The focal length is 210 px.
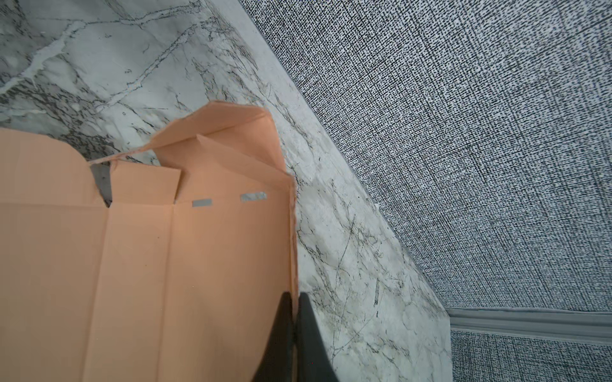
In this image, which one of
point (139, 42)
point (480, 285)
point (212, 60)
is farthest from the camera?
point (480, 285)

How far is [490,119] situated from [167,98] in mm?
439

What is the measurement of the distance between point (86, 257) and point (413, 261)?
0.554 meters

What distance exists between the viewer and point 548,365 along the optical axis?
1.438 ft

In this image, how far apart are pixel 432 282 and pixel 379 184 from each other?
26.7 centimetres

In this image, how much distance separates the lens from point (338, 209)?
368 millimetres

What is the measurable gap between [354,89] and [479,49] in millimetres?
173

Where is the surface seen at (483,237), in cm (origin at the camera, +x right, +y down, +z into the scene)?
(35.1, 9.2, 40.4)

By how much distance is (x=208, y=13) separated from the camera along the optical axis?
30.6cm

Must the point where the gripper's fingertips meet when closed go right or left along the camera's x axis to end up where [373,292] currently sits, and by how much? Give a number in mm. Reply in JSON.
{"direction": "right", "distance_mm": 126}

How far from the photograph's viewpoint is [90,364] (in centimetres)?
12.6

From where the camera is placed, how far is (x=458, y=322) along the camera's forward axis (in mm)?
519

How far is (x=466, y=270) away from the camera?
45.1cm

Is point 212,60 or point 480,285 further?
point 480,285

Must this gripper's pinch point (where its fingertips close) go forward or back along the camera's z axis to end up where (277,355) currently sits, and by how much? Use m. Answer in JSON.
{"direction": "back", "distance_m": 0.033}

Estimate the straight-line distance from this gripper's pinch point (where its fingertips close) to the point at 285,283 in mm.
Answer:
13

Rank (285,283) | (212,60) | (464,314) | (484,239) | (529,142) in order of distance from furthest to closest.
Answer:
(464,314) → (484,239) → (529,142) → (212,60) → (285,283)

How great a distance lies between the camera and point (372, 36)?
33.3cm

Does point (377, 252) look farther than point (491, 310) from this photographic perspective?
No

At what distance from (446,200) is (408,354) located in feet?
0.866

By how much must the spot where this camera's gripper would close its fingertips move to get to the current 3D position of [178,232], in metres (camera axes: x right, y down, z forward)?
(-0.095, -0.016, 0.073)

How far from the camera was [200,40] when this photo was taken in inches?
11.09

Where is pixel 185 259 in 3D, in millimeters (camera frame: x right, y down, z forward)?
(-84, 52, 160)

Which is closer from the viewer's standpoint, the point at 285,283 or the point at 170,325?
the point at 285,283

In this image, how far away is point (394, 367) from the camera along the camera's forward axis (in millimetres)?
337

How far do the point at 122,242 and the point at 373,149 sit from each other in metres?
0.391

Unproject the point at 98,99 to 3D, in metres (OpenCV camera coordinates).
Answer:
(-0.172, -0.069, 0.184)
